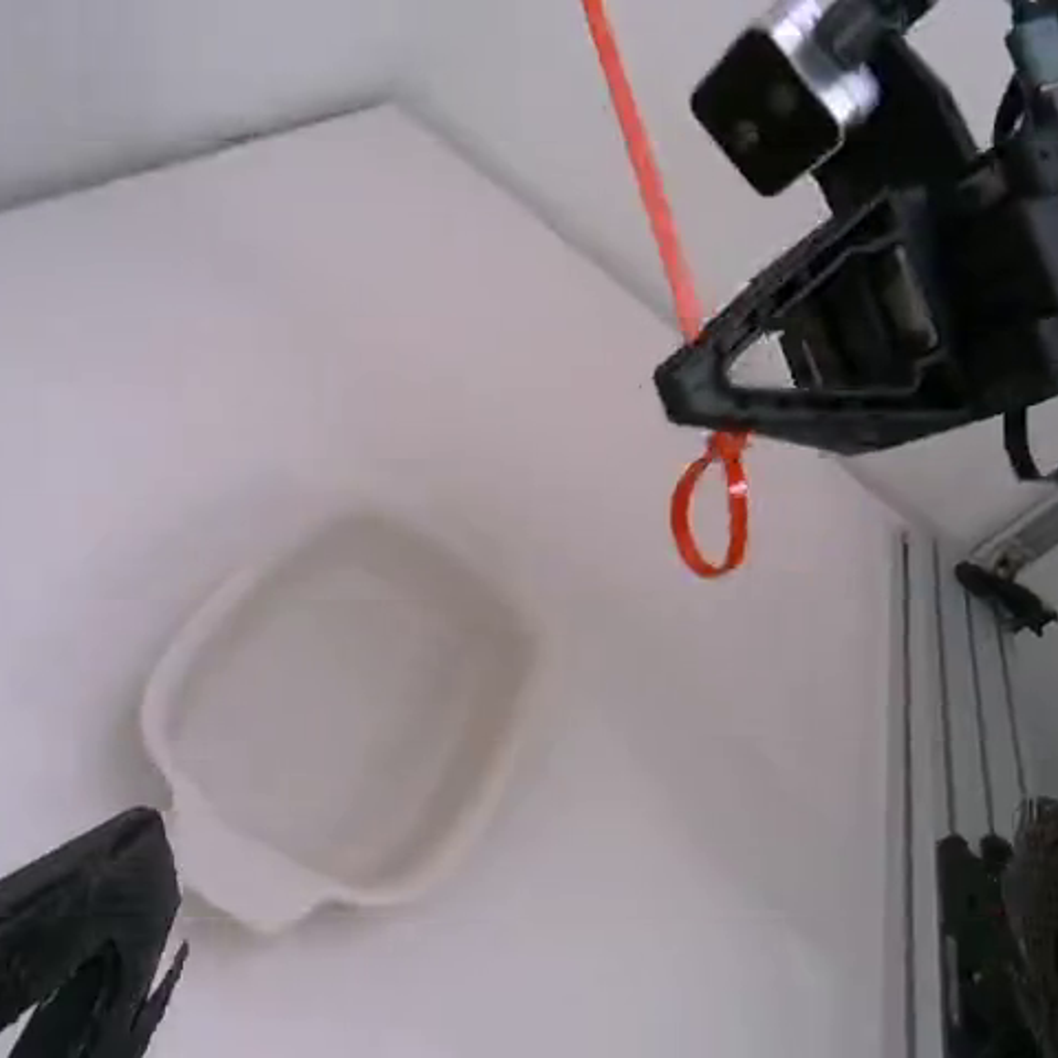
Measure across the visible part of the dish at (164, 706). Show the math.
Real size ≈ 14.8 cm
Edge pixels: (208, 598), (457, 847)
Size in the image = √((457 - 208)² + (847 - 598)²) = 352 px
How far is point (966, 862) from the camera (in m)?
0.542
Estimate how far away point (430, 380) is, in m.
0.611
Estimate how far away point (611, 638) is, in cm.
55.1
